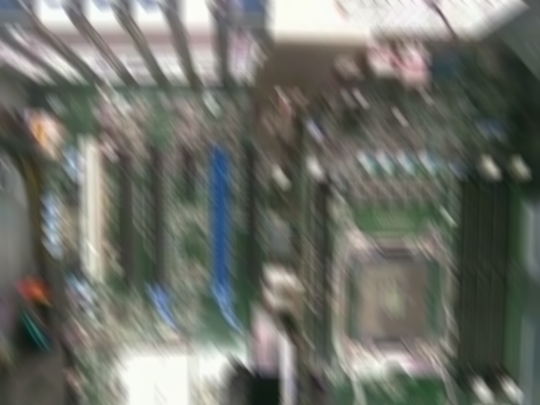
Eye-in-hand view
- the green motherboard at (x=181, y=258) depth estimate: 12.2 in.
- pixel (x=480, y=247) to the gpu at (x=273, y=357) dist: 9.5 in.
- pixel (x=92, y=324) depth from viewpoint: 12.0 in.
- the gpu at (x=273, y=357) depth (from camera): 5.1 in.
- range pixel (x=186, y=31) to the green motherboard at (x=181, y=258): 5.8 in.
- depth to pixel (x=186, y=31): 8.8 in.
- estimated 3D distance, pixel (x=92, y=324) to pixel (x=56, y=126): 5.1 in.
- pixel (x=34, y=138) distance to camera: 10.5 in.
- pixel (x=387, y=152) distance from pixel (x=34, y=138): 8.7 in.
